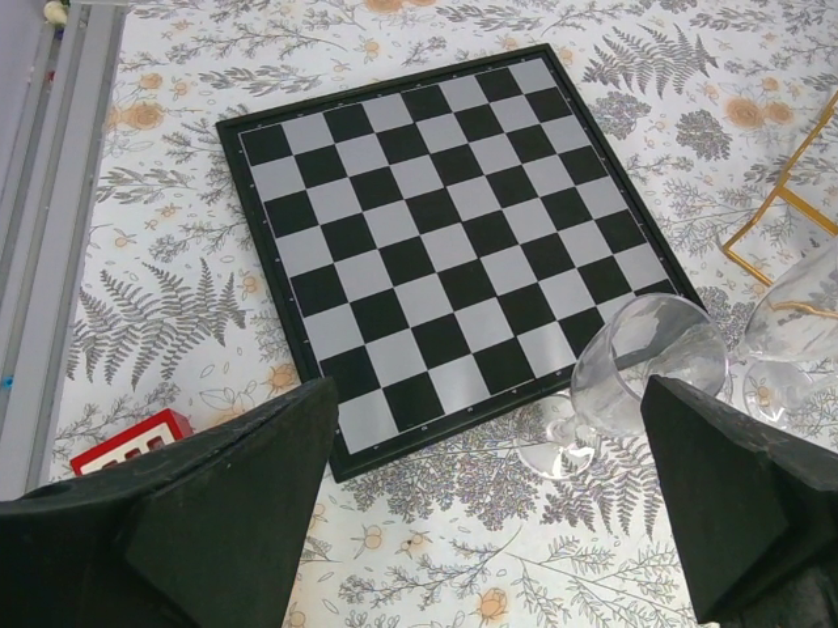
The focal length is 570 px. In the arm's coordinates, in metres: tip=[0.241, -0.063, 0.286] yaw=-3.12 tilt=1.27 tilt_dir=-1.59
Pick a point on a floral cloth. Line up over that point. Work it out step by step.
Floral cloth: pixel (457, 543)
Going straight down, the gripper lands at: (440, 492)
Gap right in the picture ≈ 0.013 m
Gap up in the picture ≈ -0.034 m
Picture right, in the arm's axes = (cos(yaw), sin(yaw)) = (cos(-3.12), sin(-3.12)) = (-1.000, -0.022)
Picture up, in the arm's axes = (-sin(yaw), cos(yaw)) = (0.022, -1.000)
Move = gap right × picture right + gap up × picture up = 0.013 × (-1.000, -0.022) + (-0.034) × (0.022, -1.000) = (-0.014, 0.034) m
Goal = tip + move = (0.241, -0.063) + (-0.014, 0.034) = (0.227, -0.029) m
Length of the move = √((-0.014)² + 0.034²) = 0.037 m
Lined up already (within 0.02 m)? 0.037 ≥ 0.02, so no
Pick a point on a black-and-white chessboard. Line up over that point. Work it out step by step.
Black-and-white chessboard: pixel (460, 242)
Going straight down, the gripper lands at: (440, 492)
Gap right in the picture ≈ 0.007 m
Gap up in the picture ≈ 0.192 m
Picture right, in the arm's axes = (cos(yaw), sin(yaw)) = (cos(-3.12), sin(-3.12)) = (-1.000, -0.022)
Picture up, in the arm's axes = (-sin(yaw), cos(yaw)) = (0.022, -1.000)
Move = gap right × picture right + gap up × picture up = 0.007 × (-1.000, -0.022) + 0.192 × (0.022, -1.000) = (-0.003, -0.192) m
Goal = tip + move = (0.241, -0.063) + (-0.003, -0.192) = (0.238, -0.255) m
Length of the move = √((-0.003)² + (-0.192)²) = 0.192 m
Lined up already (within 0.02 m)? 0.192 ≥ 0.02, so no
